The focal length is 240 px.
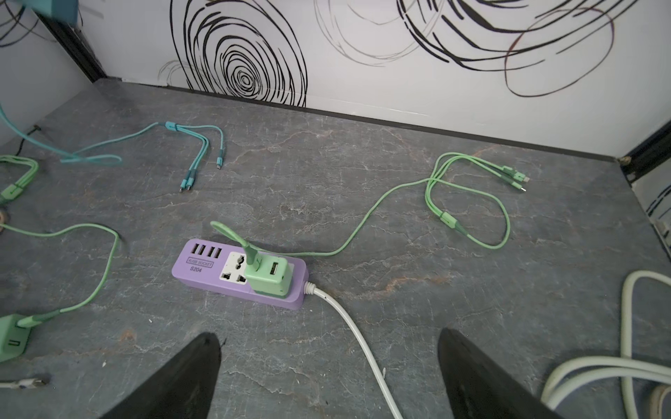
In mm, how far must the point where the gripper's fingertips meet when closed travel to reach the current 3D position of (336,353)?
191

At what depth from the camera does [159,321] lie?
0.280 metres

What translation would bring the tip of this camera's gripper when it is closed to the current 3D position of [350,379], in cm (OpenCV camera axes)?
(2.4, 11.7, 14.9)

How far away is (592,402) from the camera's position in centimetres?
22.8

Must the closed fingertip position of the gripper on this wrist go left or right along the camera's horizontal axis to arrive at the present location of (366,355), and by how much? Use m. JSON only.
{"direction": "right", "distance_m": 0.043}

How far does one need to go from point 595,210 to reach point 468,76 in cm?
26.9

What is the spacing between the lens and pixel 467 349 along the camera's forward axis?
3.06 inches

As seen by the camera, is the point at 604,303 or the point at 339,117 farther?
the point at 339,117

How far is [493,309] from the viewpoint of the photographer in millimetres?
276

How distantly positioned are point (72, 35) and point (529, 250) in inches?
40.00

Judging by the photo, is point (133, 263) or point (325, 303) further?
point (133, 263)

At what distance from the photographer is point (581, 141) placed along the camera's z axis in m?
0.420

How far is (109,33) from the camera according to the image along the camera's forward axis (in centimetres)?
55.2

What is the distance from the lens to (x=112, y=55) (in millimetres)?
592

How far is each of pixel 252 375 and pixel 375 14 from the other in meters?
0.504

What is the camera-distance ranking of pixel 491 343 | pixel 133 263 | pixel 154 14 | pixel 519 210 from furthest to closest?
1. pixel 154 14
2. pixel 519 210
3. pixel 133 263
4. pixel 491 343

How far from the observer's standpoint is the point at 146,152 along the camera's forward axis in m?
0.438

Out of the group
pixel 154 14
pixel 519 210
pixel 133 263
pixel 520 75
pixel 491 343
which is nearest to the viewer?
pixel 491 343

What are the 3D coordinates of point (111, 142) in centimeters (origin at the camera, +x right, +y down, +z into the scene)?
(-42.1, -11.9, 45.6)

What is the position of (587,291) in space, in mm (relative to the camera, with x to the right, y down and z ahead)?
(315, 95, 284)

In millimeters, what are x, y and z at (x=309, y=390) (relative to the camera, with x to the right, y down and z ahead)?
(-19, 176, 239)

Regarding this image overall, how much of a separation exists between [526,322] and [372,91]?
0.419m

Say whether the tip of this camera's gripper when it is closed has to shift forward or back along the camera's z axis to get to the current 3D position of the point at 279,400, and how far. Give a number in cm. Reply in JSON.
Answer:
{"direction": "forward", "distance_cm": 14.2}

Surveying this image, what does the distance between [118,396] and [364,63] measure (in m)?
0.555

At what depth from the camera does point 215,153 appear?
434mm

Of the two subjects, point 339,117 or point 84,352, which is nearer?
point 84,352

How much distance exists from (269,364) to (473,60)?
1.658ft
